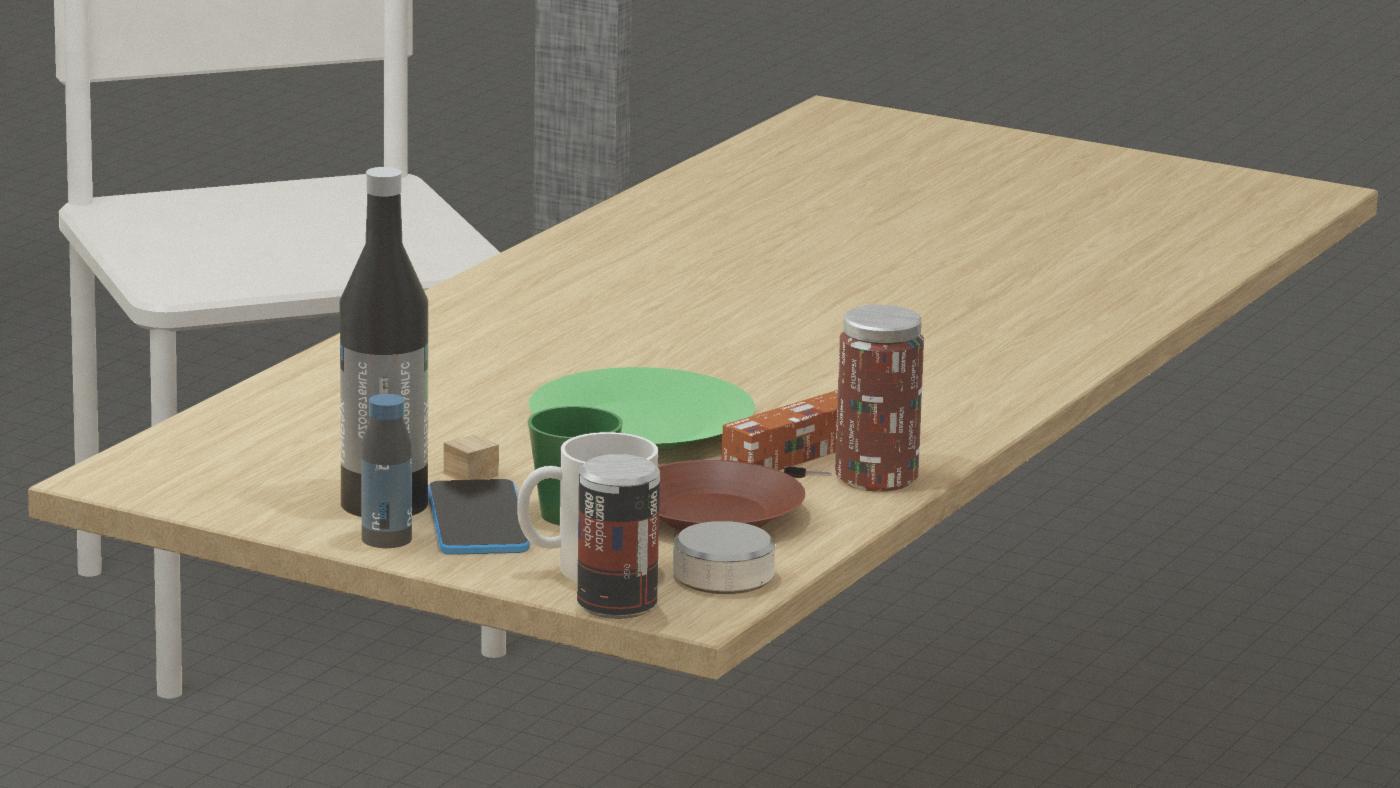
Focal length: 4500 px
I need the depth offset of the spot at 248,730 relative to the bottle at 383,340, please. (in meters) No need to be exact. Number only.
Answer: 1.1
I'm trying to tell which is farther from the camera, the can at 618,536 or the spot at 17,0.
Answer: spot at 17,0
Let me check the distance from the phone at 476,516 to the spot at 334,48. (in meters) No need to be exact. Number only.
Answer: 1.5
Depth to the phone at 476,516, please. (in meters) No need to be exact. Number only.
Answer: 3.9
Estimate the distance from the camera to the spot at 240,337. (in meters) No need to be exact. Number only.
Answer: 6.2
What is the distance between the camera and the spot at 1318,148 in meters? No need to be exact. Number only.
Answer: 7.2
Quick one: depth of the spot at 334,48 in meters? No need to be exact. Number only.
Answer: 5.3
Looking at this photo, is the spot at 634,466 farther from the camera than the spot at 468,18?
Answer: No
